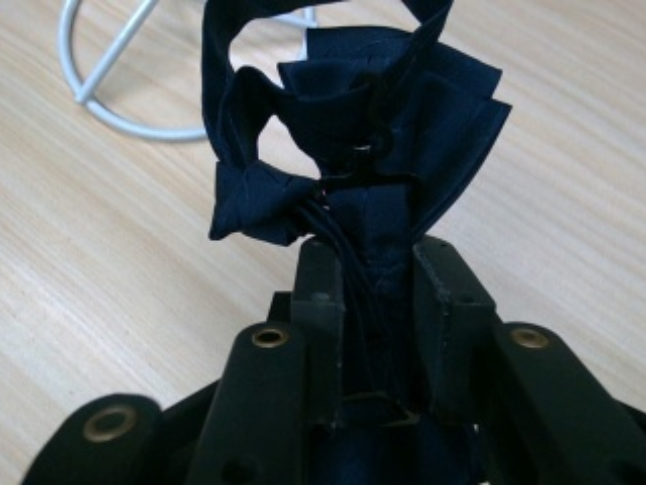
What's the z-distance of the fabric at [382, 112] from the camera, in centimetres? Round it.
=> The fabric at [382, 112] sits about 9 cm away.
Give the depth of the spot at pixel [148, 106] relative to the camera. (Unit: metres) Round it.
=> I'd estimate 0.23 m.
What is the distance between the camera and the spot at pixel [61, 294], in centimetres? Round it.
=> Close to 20 cm.
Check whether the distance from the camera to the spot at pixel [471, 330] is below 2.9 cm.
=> nope
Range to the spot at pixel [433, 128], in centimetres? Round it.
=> Its depth is about 10 cm.
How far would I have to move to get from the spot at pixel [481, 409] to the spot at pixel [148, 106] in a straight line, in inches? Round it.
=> My estimate is 8 in.
